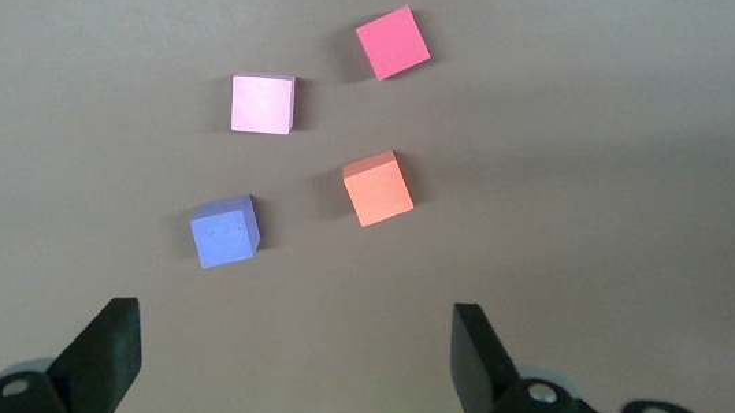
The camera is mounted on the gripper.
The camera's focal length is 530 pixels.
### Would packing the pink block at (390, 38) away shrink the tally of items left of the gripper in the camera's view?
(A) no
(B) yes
A

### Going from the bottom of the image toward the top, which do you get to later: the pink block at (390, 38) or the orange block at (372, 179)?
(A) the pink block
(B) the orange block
A

